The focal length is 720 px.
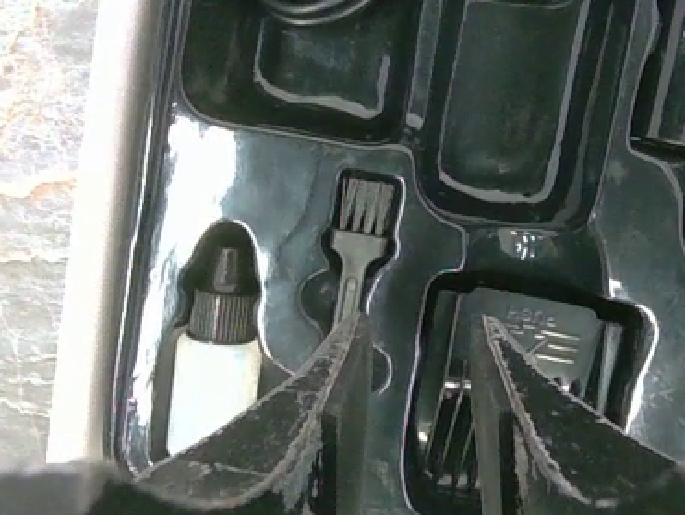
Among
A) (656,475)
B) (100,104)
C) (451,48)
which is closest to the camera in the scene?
(656,475)

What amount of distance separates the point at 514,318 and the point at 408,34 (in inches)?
3.11

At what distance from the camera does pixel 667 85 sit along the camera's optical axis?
15.8 cm

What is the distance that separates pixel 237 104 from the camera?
0.602 ft

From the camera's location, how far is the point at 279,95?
20.7 cm

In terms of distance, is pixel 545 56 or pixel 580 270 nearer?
pixel 580 270

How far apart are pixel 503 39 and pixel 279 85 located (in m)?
0.06

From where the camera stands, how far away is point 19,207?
0.23 meters

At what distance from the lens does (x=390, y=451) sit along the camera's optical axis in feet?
0.58

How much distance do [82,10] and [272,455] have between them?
18.4 centimetres

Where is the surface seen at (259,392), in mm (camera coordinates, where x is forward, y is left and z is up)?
(182, 20, -33)

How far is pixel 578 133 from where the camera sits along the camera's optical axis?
180 mm

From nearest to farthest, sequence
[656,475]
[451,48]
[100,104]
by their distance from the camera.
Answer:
[656,475] → [100,104] → [451,48]

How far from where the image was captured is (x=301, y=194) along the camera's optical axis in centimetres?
17.0

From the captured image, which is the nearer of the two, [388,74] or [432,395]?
[432,395]

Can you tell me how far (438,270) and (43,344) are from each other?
0.454ft

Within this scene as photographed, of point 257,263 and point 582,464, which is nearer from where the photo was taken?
point 582,464

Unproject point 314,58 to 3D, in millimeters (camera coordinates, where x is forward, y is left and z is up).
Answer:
(204, 7, 56)

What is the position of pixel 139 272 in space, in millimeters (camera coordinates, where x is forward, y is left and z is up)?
(175, 47, -3)

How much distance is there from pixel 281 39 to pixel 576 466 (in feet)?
0.53

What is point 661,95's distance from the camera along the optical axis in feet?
0.52

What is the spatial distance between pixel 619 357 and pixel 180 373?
107 mm

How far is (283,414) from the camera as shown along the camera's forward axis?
9.7cm
